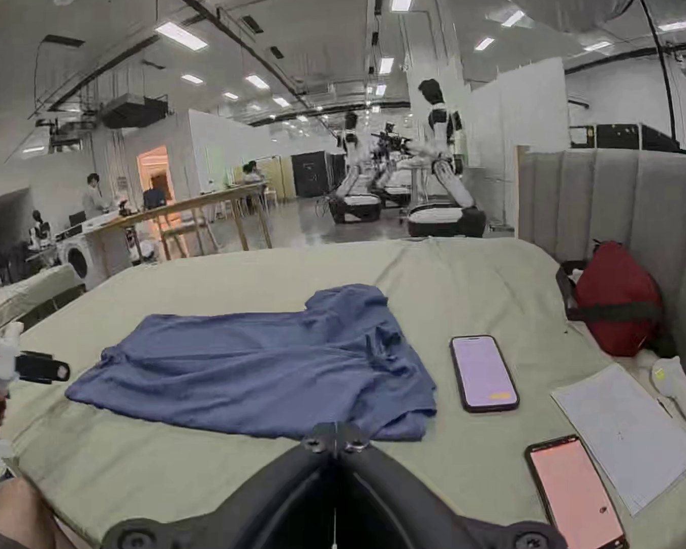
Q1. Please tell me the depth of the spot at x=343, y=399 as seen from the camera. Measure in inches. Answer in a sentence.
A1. The spot at x=343, y=399 sits 13.3 inches from the camera.

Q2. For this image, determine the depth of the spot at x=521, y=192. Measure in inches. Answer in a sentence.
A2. From where the picture was taken, the spot at x=521, y=192 is about 37.6 inches away.

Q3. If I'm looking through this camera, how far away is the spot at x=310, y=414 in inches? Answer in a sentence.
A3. From the look of it, the spot at x=310, y=414 is 12.7 inches from the camera.

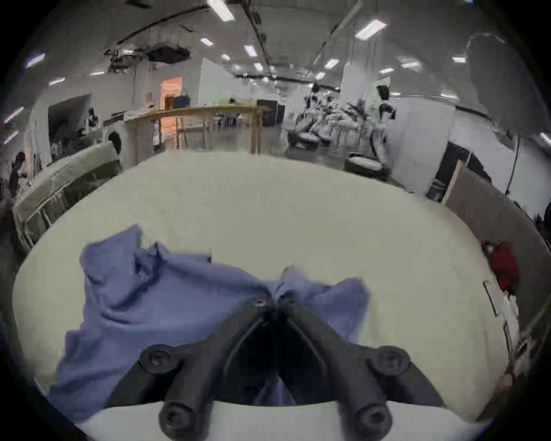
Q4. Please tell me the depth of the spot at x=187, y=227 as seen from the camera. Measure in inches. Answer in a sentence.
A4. The spot at x=187, y=227 sits 12.0 inches from the camera.

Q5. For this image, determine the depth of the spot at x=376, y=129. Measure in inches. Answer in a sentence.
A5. From where the picture was taken, the spot at x=376, y=129 is about 68.3 inches away.

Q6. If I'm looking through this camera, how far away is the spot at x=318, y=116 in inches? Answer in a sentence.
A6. From the look of it, the spot at x=318, y=116 is 115.3 inches from the camera.

